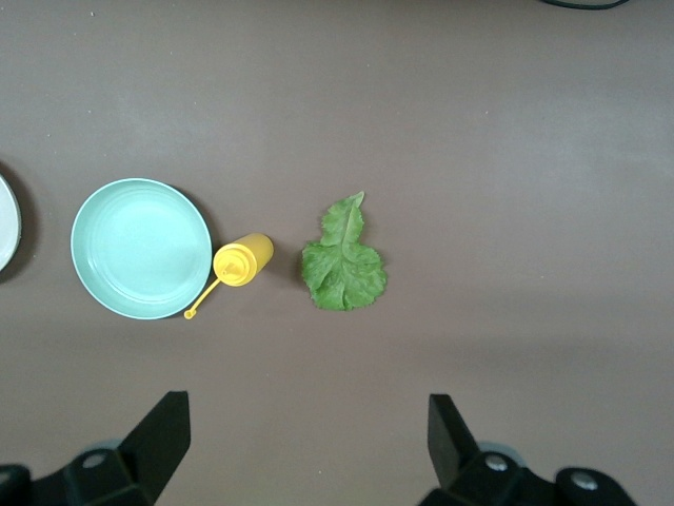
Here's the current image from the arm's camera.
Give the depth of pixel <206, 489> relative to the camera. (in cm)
65.0
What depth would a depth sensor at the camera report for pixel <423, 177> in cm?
56.6
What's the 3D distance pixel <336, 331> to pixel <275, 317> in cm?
9.2
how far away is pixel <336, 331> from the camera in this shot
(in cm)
60.3
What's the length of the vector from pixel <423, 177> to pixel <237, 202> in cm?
26.4
